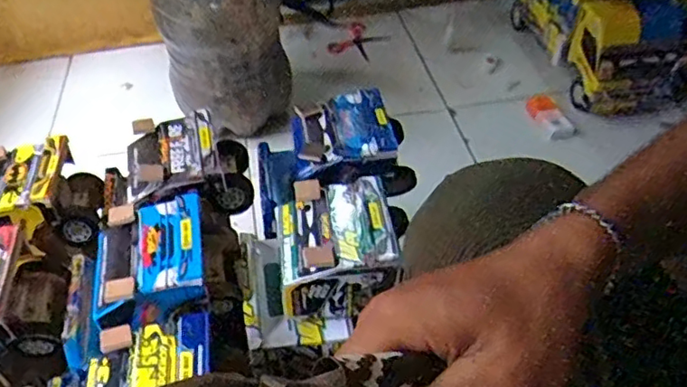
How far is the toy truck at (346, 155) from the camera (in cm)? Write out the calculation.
Opposite edges: (259, 182), (404, 133)
Real size: about 16.9 cm
Apparent size = sqrt((404 - 259)^2 + (182 - 133)^2) = 153 px
Focal length: about 590 px
Depth = focal length * real size / apparent size = 590 * 16.9 / 153 = 65.2 cm
